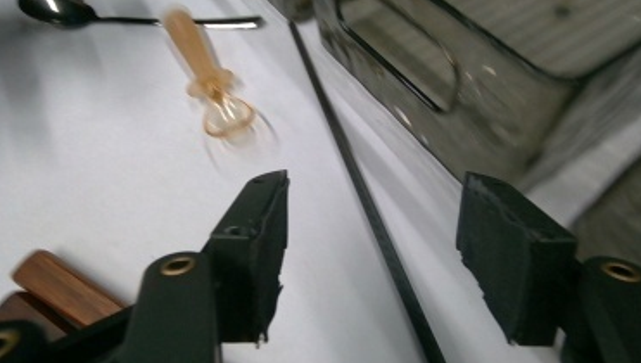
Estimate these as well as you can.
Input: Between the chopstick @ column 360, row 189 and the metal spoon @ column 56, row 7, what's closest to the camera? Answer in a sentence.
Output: Between the chopstick @ column 360, row 189 and the metal spoon @ column 56, row 7, the one closer to the camera is the chopstick.
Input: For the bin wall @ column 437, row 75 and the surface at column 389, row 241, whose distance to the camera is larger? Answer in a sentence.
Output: Of the bin wall @ column 437, row 75 and the surface at column 389, row 241, the one sitting further away is the bin wall @ column 437, row 75.
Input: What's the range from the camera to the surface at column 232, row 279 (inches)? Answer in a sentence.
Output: Measured from the camera, the surface at column 232, row 279 is 2.8 in away.
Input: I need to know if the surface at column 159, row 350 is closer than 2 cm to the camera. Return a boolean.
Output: False
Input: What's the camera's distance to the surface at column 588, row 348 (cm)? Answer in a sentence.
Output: In camera coordinates, the surface at column 588, row 348 has a depth of 6.1 cm.
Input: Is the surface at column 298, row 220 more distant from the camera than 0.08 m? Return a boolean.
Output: True
